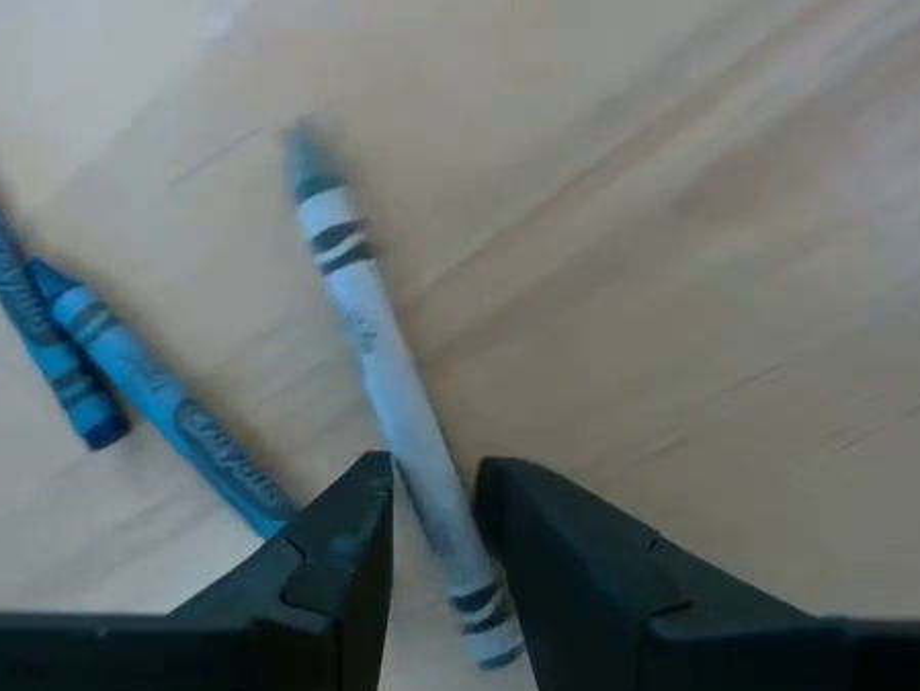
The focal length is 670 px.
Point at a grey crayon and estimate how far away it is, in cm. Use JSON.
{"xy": [373, 343], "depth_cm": 10.1}
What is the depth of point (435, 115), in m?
0.098
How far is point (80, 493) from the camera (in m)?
0.134
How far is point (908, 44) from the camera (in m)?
0.077
